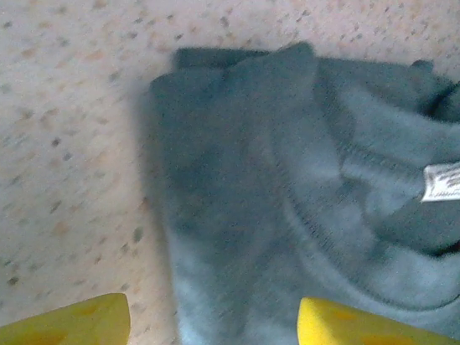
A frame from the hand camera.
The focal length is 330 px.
Q: To protect a centred gripper from the white tag at 447,181, on which side should a bumper pad go, left or right?
A: right
Q: If a spotlight crossed the photo starting at the left edge, would it light the white tag at 447,181 after or before lighting the centre?
A: after
